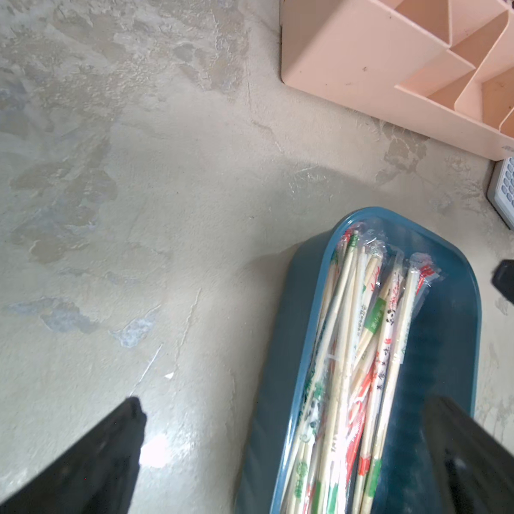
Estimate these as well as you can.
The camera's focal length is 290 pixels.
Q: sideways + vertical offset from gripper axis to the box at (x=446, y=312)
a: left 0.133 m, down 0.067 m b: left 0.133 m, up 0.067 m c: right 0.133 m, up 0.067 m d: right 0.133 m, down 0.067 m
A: d
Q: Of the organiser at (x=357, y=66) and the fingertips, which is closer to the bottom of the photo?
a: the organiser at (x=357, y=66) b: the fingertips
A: b
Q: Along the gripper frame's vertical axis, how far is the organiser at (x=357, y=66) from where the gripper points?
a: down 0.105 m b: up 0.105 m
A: b
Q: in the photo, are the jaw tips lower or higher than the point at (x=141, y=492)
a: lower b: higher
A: b
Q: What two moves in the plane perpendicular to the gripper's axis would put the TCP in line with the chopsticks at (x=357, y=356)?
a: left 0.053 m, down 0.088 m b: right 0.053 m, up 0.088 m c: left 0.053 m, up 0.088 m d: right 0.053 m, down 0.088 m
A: d
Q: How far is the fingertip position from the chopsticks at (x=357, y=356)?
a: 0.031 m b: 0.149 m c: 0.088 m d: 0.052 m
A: b
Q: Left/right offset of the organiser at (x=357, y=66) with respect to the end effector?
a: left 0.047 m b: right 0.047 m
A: b
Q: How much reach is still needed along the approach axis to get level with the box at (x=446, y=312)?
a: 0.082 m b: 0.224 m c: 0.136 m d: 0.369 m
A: c
